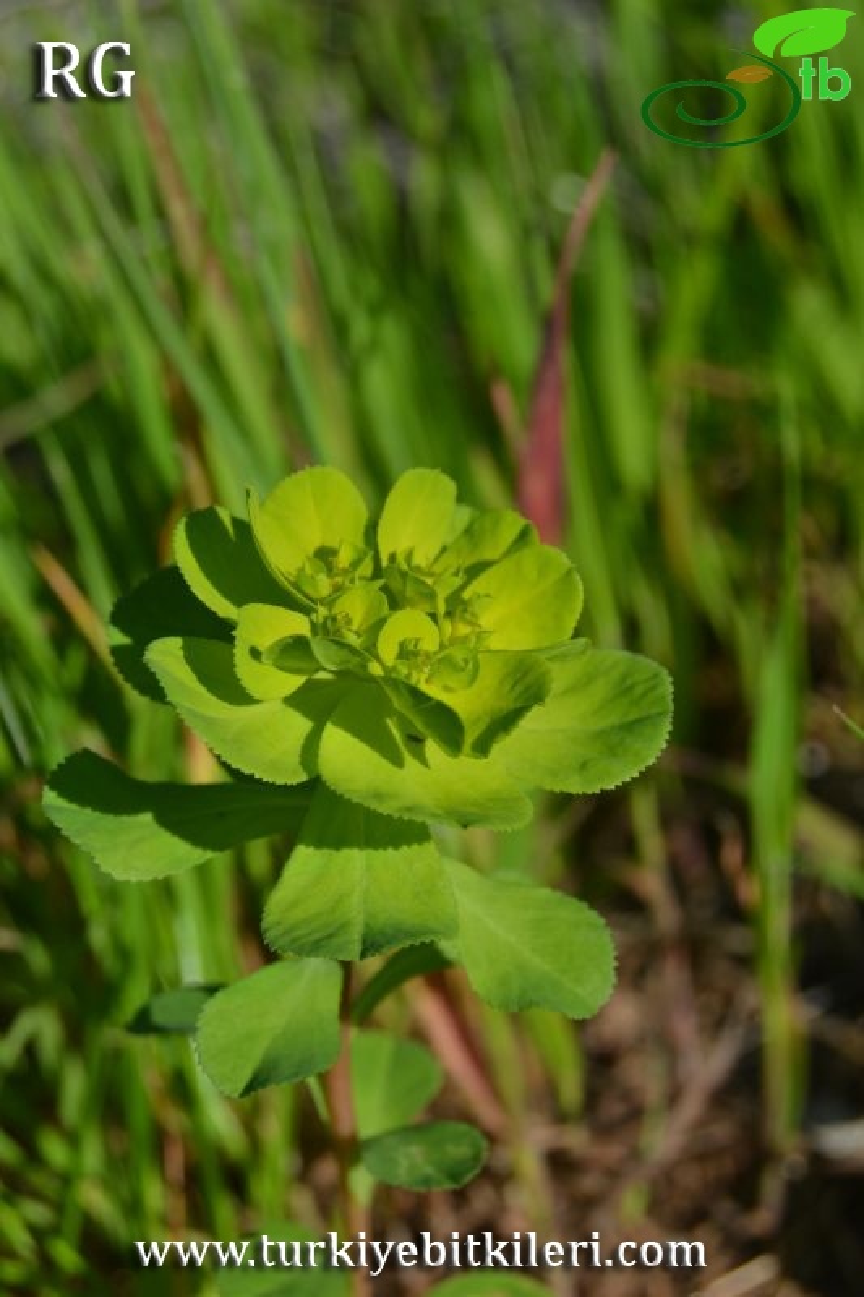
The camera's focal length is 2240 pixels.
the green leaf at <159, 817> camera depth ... 24.2 cm.
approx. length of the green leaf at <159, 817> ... 2.7 cm.
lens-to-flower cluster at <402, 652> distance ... 23.2 cm.
